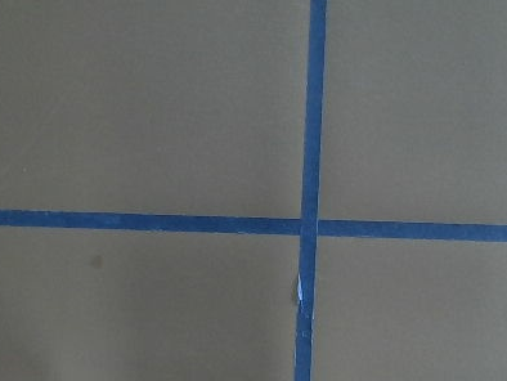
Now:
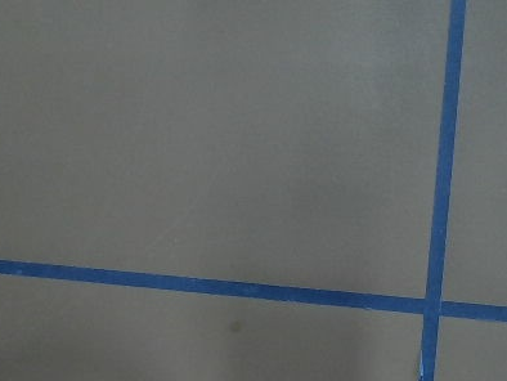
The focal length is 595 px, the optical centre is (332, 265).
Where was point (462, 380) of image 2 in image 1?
[343, 302]
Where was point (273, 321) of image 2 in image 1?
[138, 252]
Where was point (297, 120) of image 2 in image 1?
[154, 31]
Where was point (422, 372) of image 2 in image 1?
[301, 297]
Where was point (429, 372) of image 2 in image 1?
[308, 296]
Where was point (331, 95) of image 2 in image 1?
[189, 3]
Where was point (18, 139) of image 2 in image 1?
out of view
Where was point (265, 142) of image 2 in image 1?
[119, 57]
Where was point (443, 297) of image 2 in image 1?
[319, 216]
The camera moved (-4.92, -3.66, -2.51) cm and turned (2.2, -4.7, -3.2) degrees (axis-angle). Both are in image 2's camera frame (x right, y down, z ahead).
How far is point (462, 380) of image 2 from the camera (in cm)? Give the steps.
Match in image 1: (343, 302)
Lens distortion: small
Corrected for the turn = (343, 302) rotated by (-2.2, 4.7, 3.2) degrees = (389, 327)
Parallax in x = 389 - 462 = -73 px
Pixels from centre = 389 - 332 = 57 px
Depth = (focal length * move right - pixels from centre * move ahead) / parallax = (595 * (-4.92) - 57 * (-2.51)) / (-73) = (-2927.4 - (-143.07)) / (-73) = -2784.33 / (-73) = 38.1 cm
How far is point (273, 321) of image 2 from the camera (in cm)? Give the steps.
Match in image 1: (138, 252)
Lens distortion: small
Corrected for the turn = (138, 252) rotated by (-2.2, 4.7, 3.2) degrees = (191, 266)
Parallax in x = 191 - 273 = -82 px
Pixels from centre = 191 - 332 = -141 px
Depth = (focal length * move right - pixels from centre * move ahead) / parallax = (595 * (-4.92) - (-141) * (-2.51)) / (-82) = (-2927.4 - 353.91) / (-82) = -3281.31 / (-82) = 40.0 cm
